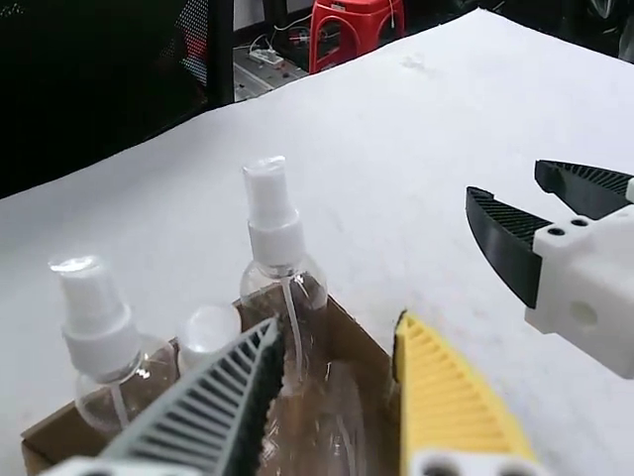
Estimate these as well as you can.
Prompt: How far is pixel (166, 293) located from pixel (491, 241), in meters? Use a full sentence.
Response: The estimated distance from pixel (491, 241) to pixel (166, 293) is 0.23 meters.

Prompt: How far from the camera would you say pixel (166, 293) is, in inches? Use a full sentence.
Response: Seen from the camera, pixel (166, 293) lies at a depth of 13 inches.

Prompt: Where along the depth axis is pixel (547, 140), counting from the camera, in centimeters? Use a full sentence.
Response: Pixel (547, 140) sits 42 centimeters from the camera.

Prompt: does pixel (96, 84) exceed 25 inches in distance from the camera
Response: no

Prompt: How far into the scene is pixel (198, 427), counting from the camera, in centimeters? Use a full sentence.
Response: Pixel (198, 427) appears at a camera distance of 9 centimeters.

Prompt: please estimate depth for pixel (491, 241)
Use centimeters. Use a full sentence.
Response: Pixel (491, 241) is at a depth of 17 centimeters.

